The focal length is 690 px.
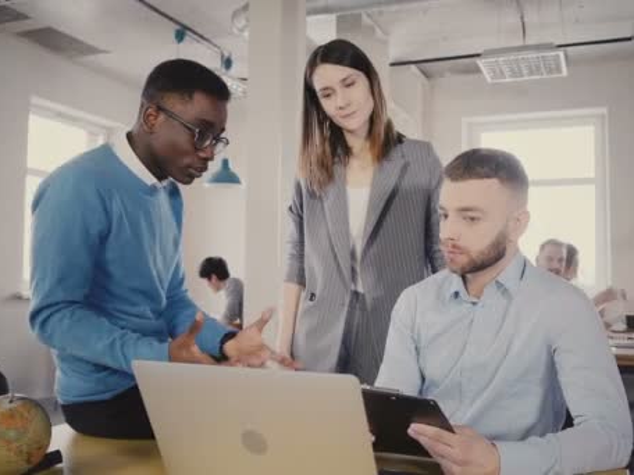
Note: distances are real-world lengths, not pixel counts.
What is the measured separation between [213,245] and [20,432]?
7.24m

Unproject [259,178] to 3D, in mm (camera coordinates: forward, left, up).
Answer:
(4464, 374, 384)

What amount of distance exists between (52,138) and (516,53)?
178 inches

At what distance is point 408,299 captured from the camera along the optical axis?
5.02 feet

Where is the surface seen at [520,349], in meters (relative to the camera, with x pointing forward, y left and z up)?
(1.31, -0.39, -0.21)

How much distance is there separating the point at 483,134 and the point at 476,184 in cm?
651

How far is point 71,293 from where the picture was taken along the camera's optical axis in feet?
4.22

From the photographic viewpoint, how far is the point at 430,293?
150cm

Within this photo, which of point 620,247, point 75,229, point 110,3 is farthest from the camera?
point 620,247

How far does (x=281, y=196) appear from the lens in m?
4.49

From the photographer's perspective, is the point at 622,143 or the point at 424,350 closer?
the point at 424,350

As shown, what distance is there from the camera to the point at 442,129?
7549 mm

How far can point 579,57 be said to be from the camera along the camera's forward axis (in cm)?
685

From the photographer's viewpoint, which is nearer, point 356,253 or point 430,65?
point 356,253

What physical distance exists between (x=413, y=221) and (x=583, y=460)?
2.76ft

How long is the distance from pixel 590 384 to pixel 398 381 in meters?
0.40

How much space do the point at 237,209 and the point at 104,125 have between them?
1749 mm

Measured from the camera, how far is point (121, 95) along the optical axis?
24.5 feet

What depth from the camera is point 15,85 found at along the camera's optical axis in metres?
6.17

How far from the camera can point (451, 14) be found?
571 cm

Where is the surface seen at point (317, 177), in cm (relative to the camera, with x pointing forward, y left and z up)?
(189, 0, 17)

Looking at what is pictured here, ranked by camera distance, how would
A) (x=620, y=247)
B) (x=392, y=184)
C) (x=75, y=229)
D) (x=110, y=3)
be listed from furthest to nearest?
(x=620, y=247)
(x=110, y=3)
(x=392, y=184)
(x=75, y=229)

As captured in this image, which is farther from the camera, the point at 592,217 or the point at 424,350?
the point at 592,217
